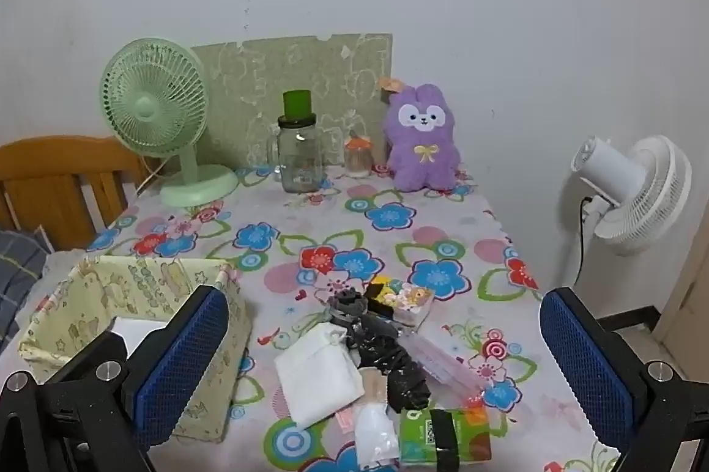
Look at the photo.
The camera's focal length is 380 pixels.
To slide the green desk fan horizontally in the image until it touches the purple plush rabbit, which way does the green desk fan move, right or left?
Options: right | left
right
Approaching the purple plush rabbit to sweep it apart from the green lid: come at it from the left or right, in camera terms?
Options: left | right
left
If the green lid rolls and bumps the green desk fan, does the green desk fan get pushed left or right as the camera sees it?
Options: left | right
left
